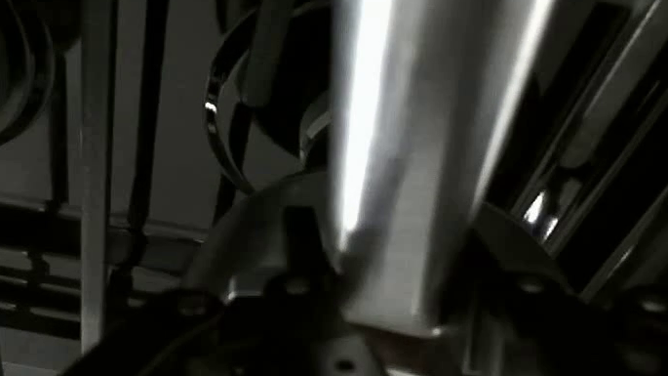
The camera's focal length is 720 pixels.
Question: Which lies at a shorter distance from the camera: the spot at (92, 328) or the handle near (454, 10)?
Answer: The handle near (454, 10) is closest.

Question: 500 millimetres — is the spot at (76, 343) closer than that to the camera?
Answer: Yep

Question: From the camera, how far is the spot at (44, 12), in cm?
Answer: The spot at (44, 12) sits about 27.3 centimetres away.

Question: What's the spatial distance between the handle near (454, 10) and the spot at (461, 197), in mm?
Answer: I get 41 millimetres.

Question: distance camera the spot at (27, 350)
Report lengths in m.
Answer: The spot at (27, 350) sits about 0.364 metres away.

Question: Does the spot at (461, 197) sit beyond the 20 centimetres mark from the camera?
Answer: Nope

